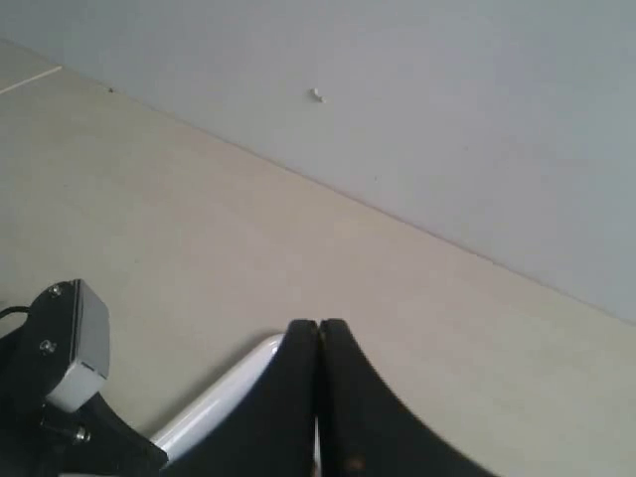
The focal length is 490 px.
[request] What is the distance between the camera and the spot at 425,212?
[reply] ~56.4 centimetres.
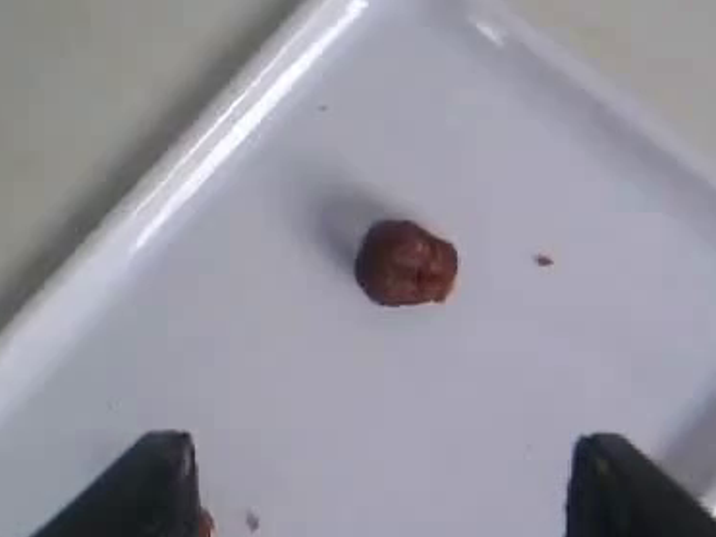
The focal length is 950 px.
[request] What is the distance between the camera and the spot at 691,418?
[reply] ~27.8 centimetres.
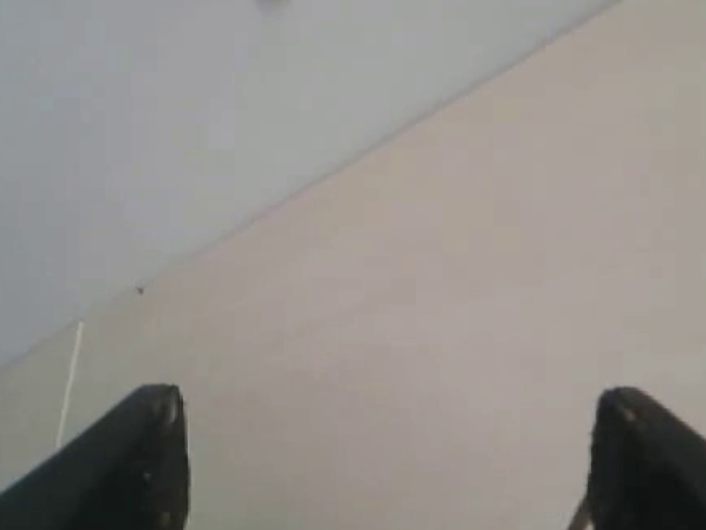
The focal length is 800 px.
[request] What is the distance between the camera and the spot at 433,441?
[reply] ~37.8 centimetres.
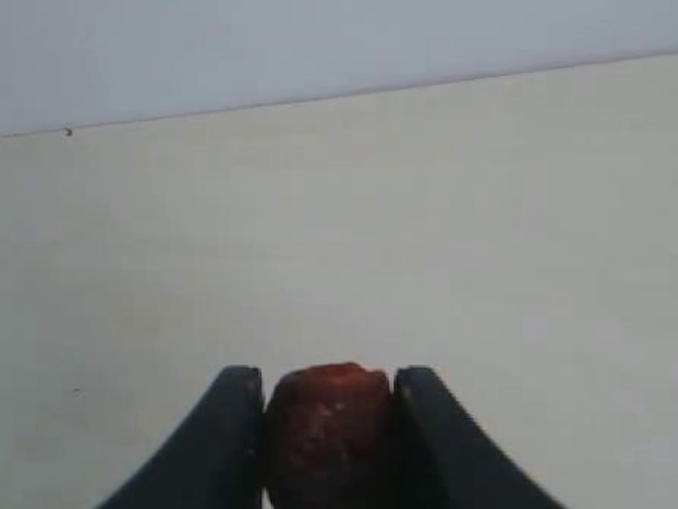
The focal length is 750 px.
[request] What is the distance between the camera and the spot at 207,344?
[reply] ~40.6 centimetres.
